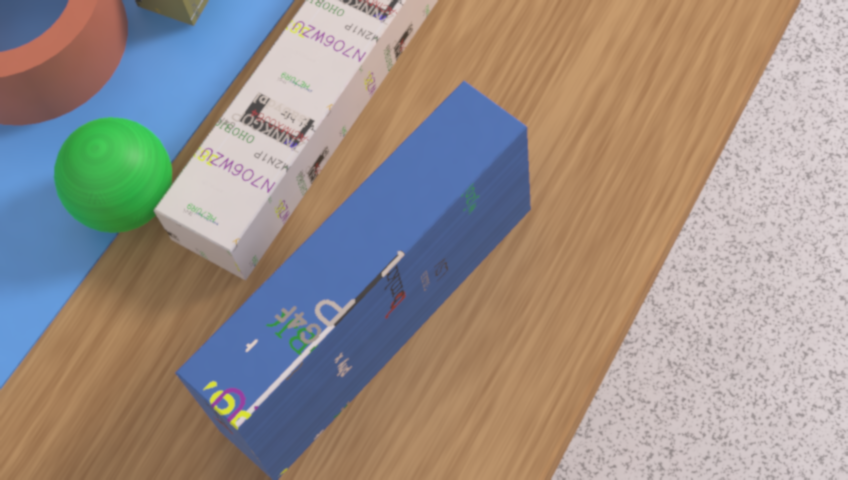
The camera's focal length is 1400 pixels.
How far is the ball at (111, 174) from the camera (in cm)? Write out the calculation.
Real size ≈ 5.5 cm
Edges: (85, 224), (138, 123)
Apparent size = √((138 - 85)² + (224 - 123)²) = 114 px
Distance from the camera = focal length · real size / apparent size = 1400 · 5.5 / 114 = 67.5 cm
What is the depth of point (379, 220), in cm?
60.3
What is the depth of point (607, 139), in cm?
70.6
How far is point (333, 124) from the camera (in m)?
0.699
